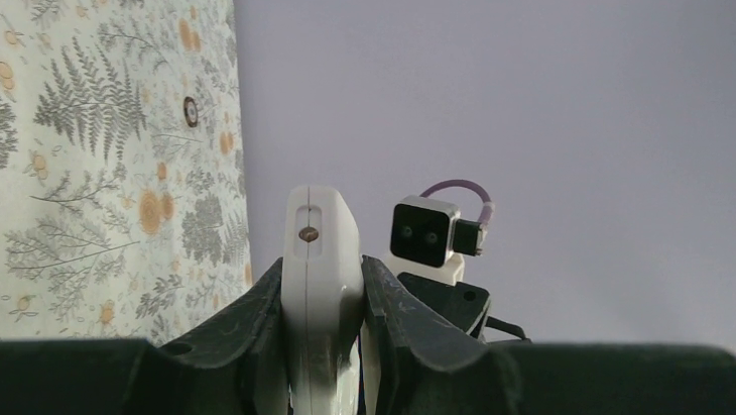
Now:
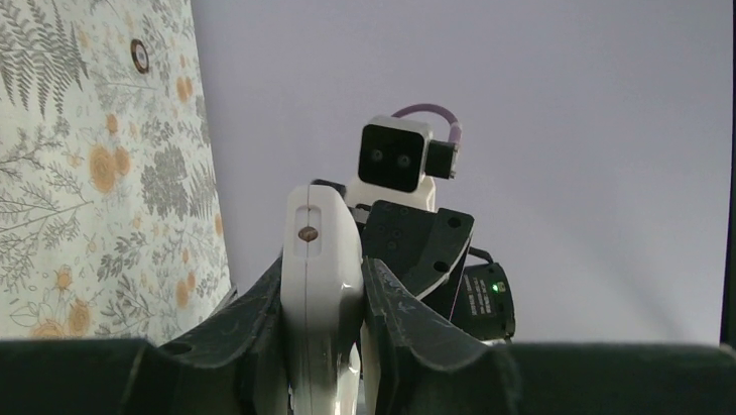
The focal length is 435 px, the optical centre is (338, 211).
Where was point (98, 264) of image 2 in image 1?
[138, 301]
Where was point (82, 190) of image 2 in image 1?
[131, 230]
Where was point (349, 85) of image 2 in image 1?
[380, 144]
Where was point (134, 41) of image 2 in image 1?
[187, 99]
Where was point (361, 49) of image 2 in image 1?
[393, 112]
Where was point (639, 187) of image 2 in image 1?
[675, 254]
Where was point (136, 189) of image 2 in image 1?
[177, 233]
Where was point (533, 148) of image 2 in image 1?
[563, 211]
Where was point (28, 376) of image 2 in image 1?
on the gripper
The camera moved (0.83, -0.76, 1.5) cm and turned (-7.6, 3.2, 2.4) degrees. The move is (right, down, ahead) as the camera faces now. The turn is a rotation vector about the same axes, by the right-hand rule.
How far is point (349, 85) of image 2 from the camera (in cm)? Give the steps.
Same point in image 1: (380, 144)
Lens distortion: small
Corrected for the turn = (380, 144) rotated by (7.6, -3.2, -2.4) degrees = (352, 82)
Disparity in x = 352 − 349 = 3 px, too small to triangulate
Depth ≈ 78.7 cm
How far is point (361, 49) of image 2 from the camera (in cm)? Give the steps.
Same point in image 1: (393, 112)
Lens distortion: small
Corrected for the turn = (393, 112) rotated by (7.6, -3.2, -2.4) degrees = (365, 48)
Disparity in x = 365 − 361 = 4 px, too small to triangulate
Depth ≈ 77.8 cm
